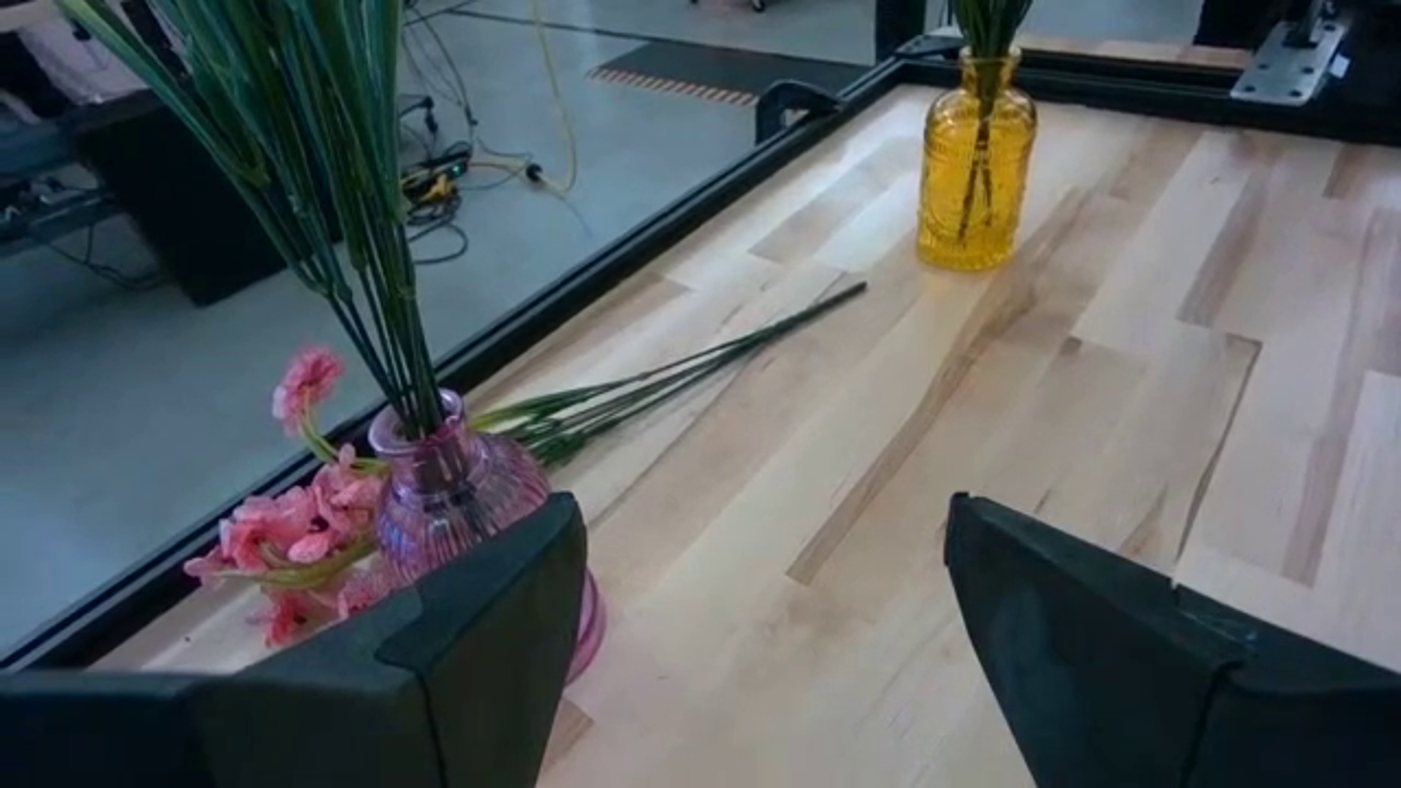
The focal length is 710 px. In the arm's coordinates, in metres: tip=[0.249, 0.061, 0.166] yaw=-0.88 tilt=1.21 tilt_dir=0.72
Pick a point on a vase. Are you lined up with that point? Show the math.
Vase: at (979, 123)
Spot straight below the gripper: below the image
Error right in the image ≈ 0.144 m
Error up in the image ≈ 0.348 m
Image right, in the arm's axes = (cos(yaw), sin(yaw)) = (cos(-0.88), sin(-0.88)) = (0.637, -0.771)
Image up, in the arm's axes = (-sin(yaw), cos(yaw)) = (0.771, 0.637)
Move = error right * image right + error up * image up = 0.144 * (0.637, -0.771) + 0.348 * (0.771, 0.637) = (0.360, 0.111) m
Goal = tip + move = (0.249, 0.061) + (0.360, 0.111) = (0.609, 0.172) m
Distance to move = sqrt(0.360^2 + 0.111^2) = 0.377 m
Lined up (within 0.02 m)? 0.377 >= 0.02, so no
